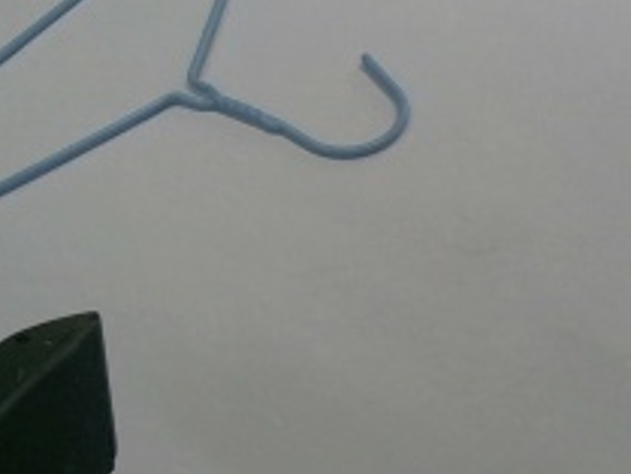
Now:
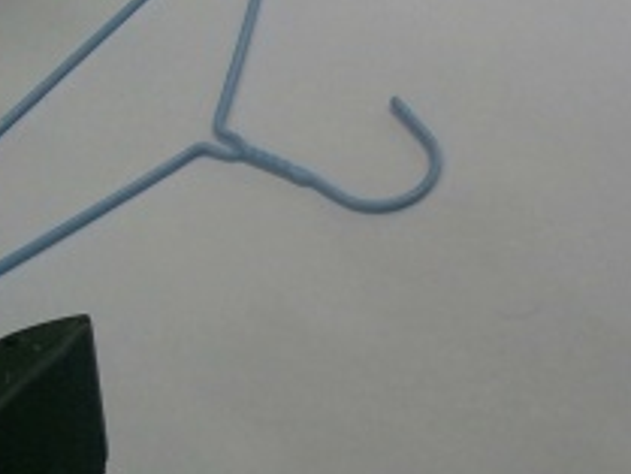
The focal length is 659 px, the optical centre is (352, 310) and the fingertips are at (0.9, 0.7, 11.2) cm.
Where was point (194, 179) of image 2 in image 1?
[167, 126]
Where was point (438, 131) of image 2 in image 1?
[406, 86]
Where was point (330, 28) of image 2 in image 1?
out of view
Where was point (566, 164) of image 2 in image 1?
[529, 117]
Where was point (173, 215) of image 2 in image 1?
[145, 160]
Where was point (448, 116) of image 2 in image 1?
[416, 72]
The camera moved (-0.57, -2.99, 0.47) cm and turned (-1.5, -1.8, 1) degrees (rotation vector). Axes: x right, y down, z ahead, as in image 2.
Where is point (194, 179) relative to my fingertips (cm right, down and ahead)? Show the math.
Match in image 1: (167, 126)
Lens distortion: small
Corrected for the turn = (167, 126) rotated by (1.5, 1.8, -1) degrees = (185, 112)
Parallax in y = 112 - 179 = -67 px
Pixels from centre = 112 - 310 = -198 px
Depth = (focal length * move down - pixels from centre * move ahead) / parallax = (659 * (-2.99) - (-198) * 0.47) / (-67) = (-1970.41 - (-93.06)) / (-67) = -1877.35 / (-67) = 28.0 cm
Right of the camera = (x - centre x) * depth / focal length = (194 - 352) * 28.0 / 659 = -6.7 cm
Down from the camera = (y - centre y) * depth / focal length = (179 - 310) * 28.0 / 659 = -5.6 cm
Offset = (right, down, depth) - fingertips = (-6.7, -5.6, 28.0) - (0.9, 0.7, 11.2) = (-7.6, -6.3, 16.8) cm
Between the fingers? no
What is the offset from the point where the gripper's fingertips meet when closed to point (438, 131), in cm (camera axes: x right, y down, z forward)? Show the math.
Match in image 1: (406, 86)
Lens distortion: small
Corrected for the turn = (406, 86) rotated by (1.5, 1.8, -1) degrees = (423, 65)
Parallax in y = 65 - 131 = -66 px
Pixels from centre = 65 - 310 = -245 px
Depth = (focal length * move down - pixels from centre * move ahead) / parallax = (659 * (-2.99) - (-245) * 0.47) / (-66) = (-1970.41 - (-115.15)) / (-66) = -1855.26 / (-66) = 28.1 cm
Right of the camera = (x - centre x) * depth / focal length = (438 - 352) * 28.1 / 659 = 3.7 cm
Down from the camera = (y - centre y) * depth / focal length = (131 - 310) * 28.1 / 659 = -7.6 cm
Offset = (right, down, depth) - fingertips = (3.7, -7.6, 28.1) - (0.9, 0.7, 11.2) = (2.8, -8.3, 16.9) cm
Between the fingers? no
